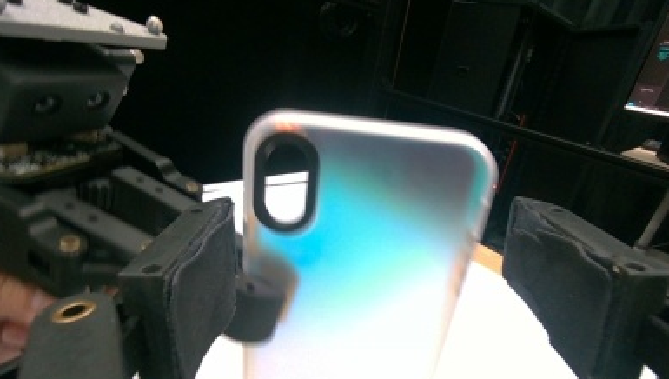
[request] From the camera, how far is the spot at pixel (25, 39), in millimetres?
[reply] 128 mm
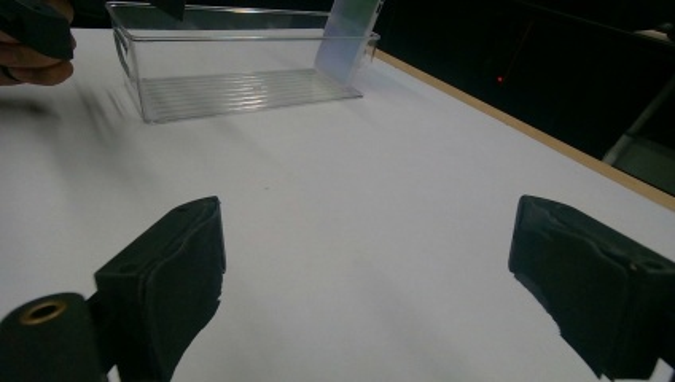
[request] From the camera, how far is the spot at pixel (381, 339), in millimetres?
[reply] 178 mm
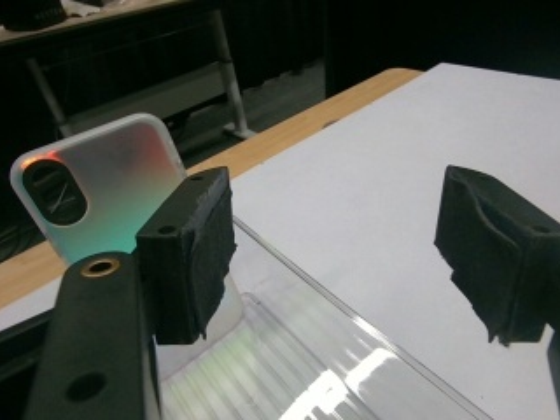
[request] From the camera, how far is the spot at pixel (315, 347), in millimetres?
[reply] 240 mm
